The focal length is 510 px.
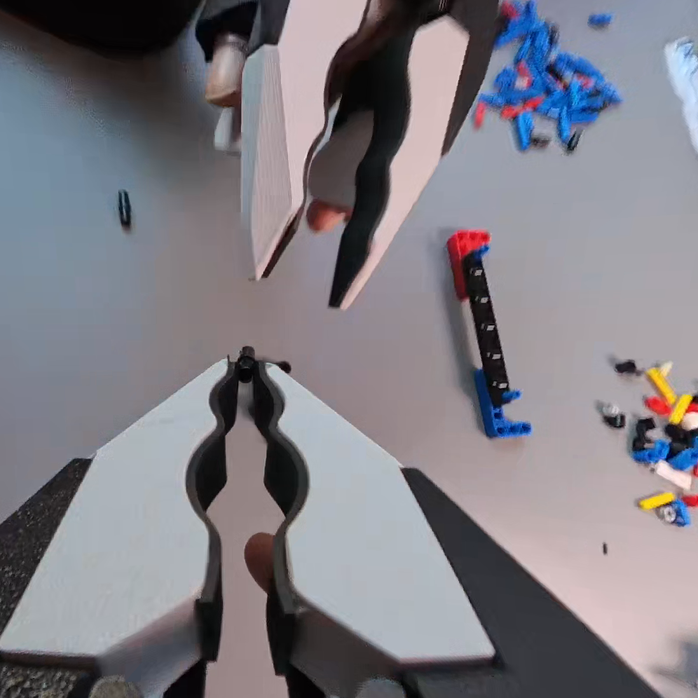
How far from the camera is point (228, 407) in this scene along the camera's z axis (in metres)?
0.119

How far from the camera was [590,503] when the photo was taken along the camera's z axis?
1.008 feet

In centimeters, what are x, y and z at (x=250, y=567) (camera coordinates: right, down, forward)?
(-4.4, 9.5, 20.6)

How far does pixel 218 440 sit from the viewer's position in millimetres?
97

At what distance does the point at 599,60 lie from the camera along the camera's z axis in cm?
43.9

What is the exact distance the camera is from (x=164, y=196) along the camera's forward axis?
0.254 m

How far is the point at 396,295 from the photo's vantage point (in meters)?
0.296

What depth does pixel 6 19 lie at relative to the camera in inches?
9.75

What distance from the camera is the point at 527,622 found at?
0.227 ft

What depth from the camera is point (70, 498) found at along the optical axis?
77 millimetres
